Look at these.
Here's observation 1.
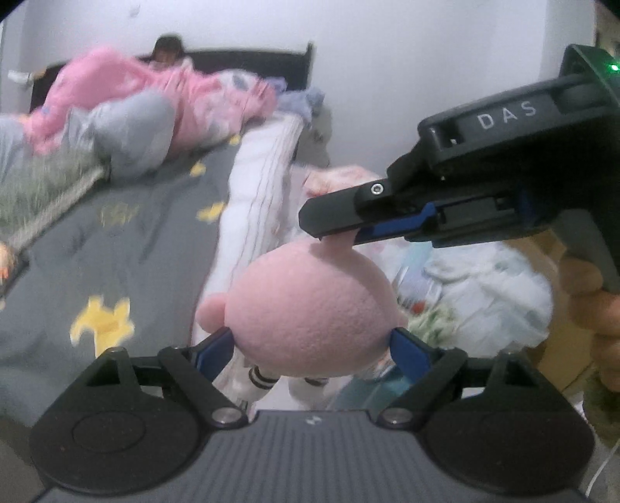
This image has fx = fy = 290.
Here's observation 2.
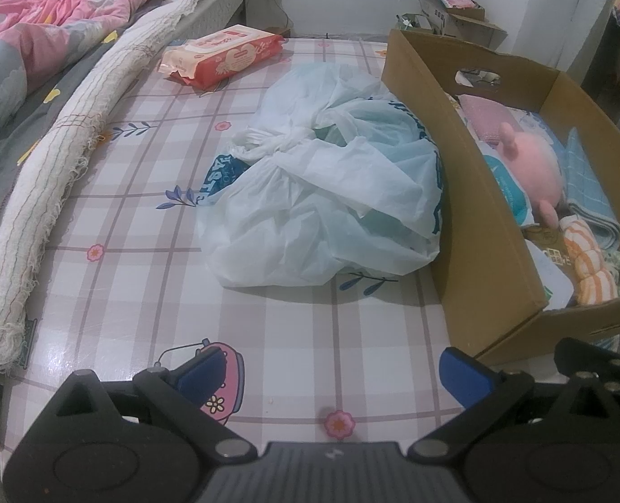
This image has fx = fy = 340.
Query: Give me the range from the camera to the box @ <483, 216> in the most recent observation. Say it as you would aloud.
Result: nineteen centimetres
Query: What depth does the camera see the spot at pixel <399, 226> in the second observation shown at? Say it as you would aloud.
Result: twenty-two centimetres
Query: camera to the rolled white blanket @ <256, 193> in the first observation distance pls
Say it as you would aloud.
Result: forty-three centimetres
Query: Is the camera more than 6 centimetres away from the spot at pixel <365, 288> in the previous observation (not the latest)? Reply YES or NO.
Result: YES
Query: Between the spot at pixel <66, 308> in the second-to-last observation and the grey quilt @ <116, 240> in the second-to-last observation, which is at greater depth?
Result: the grey quilt @ <116, 240> in the second-to-last observation
